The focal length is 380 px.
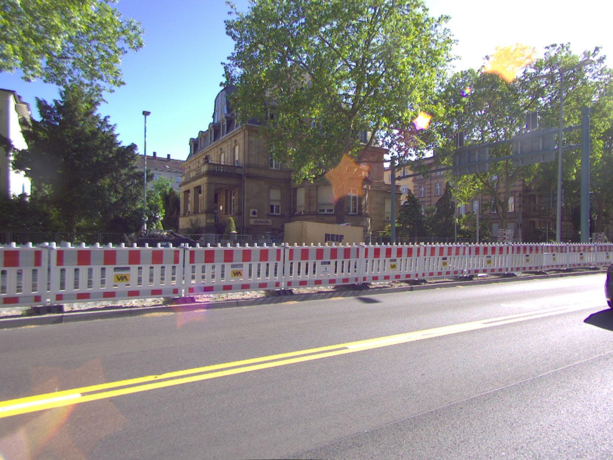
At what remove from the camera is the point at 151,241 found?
61.9 ft

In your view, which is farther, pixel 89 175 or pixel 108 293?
pixel 89 175

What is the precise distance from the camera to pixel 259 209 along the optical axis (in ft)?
110

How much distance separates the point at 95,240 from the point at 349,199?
20.7 meters

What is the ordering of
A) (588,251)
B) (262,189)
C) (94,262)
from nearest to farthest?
1. (94,262)
2. (588,251)
3. (262,189)

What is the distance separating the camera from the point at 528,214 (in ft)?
182

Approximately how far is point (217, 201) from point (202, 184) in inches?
281

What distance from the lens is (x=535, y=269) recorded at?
46.7ft

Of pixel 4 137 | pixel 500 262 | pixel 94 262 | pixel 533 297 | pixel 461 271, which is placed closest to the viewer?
pixel 94 262

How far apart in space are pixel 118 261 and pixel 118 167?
18.0 m

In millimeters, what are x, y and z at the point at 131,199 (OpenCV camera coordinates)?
(-10729, -1767, 22633)

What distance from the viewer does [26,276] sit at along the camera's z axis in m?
15.2

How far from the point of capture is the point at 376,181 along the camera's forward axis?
137 feet

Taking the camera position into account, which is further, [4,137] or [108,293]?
[4,137]

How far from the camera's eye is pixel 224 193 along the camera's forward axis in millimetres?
36368

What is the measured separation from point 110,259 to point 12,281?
36.7 feet

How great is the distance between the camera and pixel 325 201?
33.4 metres

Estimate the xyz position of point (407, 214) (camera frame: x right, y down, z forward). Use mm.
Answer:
(9453, -1402, 35843)

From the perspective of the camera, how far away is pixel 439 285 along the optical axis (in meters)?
10.7

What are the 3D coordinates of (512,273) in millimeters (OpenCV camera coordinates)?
(6887, 1389, 13006)

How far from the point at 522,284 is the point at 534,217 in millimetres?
50729

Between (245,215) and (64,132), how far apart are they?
16046 millimetres
